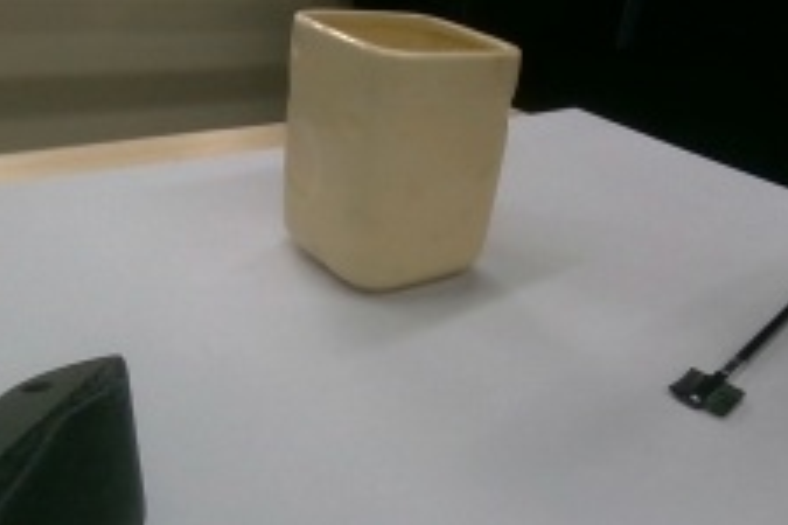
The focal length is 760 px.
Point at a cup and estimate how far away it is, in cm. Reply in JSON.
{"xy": [397, 148], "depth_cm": 31.1}
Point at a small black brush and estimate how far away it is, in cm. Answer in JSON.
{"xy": [740, 355], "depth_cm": 34.7}
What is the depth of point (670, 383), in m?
0.326
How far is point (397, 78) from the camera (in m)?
0.297
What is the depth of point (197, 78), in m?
1.661
